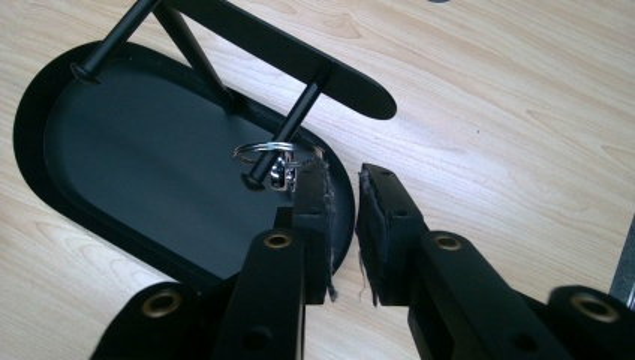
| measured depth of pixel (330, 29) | 12.5 inches. |
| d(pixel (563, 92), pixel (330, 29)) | 9.3 inches. |
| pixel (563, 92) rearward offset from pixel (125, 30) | 7.9 inches. |
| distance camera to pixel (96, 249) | 11.2 inches. |
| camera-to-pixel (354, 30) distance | 12.5 inches. |
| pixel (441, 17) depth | 12.7 inches. |
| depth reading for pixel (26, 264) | 11.1 inches. |
